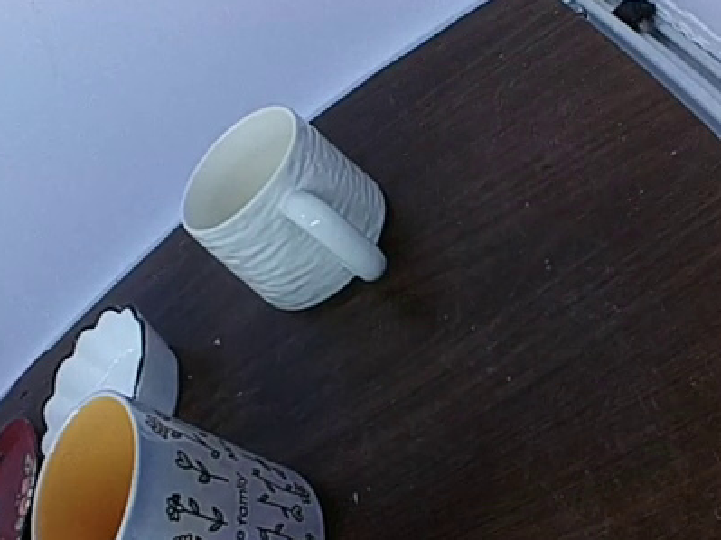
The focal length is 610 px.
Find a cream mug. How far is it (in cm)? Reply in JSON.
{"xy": [277, 201], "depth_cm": 29.8}
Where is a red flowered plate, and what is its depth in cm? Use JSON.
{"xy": [2, 493], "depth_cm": 47.3}
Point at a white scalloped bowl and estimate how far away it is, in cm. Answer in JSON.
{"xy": [120, 354], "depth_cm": 42.2}
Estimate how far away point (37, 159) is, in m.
0.43
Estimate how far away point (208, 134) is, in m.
0.47
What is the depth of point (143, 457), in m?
0.20
